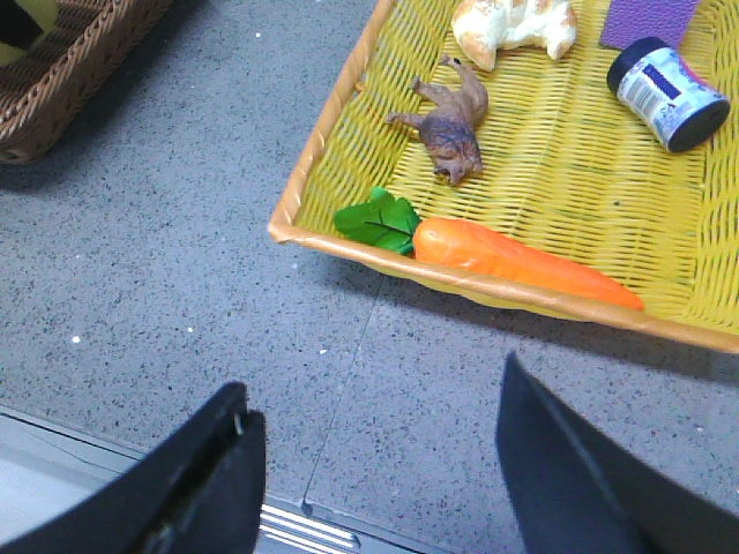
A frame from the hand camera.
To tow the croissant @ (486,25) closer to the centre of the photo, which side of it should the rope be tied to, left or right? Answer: Left
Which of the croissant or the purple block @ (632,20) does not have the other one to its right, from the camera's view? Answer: The purple block
